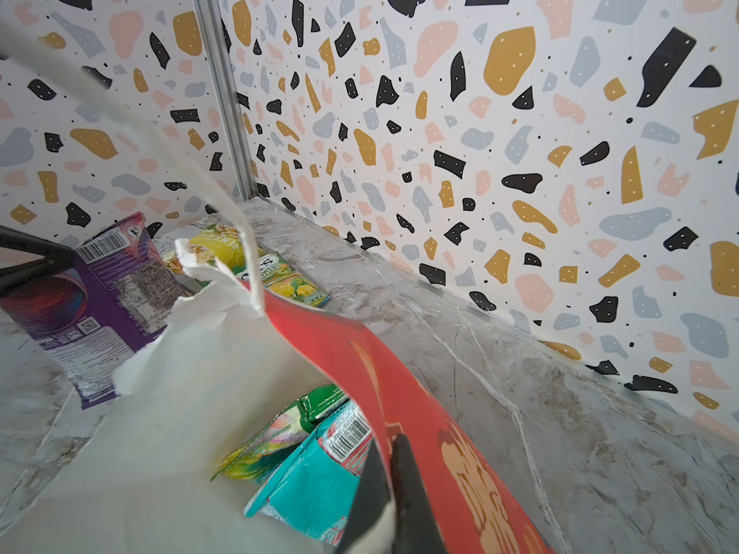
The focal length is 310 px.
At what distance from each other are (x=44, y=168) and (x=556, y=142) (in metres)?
0.776

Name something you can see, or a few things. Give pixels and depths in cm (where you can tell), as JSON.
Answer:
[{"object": "green packet", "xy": [284, 426], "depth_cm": 27.0}, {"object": "teal packet", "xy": [302, 484], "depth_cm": 24.8}, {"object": "paper bag", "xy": [385, 378]}]

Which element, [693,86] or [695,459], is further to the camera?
[695,459]

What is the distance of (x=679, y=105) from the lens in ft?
0.906

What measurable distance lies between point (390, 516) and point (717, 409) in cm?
53.6

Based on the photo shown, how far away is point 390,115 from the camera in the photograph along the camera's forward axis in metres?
0.479

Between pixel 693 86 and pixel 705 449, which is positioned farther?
pixel 705 449

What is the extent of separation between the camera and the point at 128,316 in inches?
12.04

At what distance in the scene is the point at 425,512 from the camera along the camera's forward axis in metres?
0.065

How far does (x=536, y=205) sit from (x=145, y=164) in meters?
0.714

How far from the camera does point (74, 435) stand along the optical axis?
36.1 centimetres

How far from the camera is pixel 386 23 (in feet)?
1.378

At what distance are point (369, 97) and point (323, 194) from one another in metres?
0.223

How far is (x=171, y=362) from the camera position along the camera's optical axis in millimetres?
200

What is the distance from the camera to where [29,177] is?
53.4 centimetres

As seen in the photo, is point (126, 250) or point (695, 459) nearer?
point (126, 250)

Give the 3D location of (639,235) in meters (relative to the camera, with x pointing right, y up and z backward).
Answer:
(0.316, 0.046, -0.342)

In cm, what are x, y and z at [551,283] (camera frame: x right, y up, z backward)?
(26.6, -0.8, -43.5)
